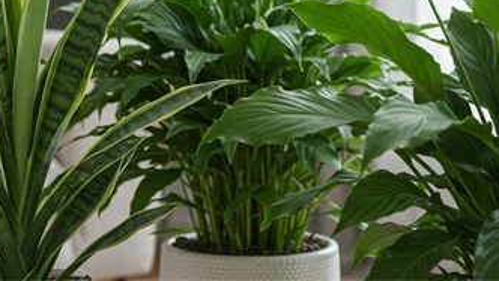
The estimated depth of the peace lily plant at pixel <230, 44> from the camera is 2.01 m.
Between the spot at <196, 179> and the peace lily plant at pixel <230, 44>, the distance is 0.18 m.
The spot at <196, 179> is more remote from the camera than the spot at <498, 86> by 0.28 m.
The spot at <414, 191> lies at roughly 1.77 m from the camera.
The Euclidean distance from the plant pot rim at pixel <310, 254> to the spot at <498, 86> measures 0.34 m.
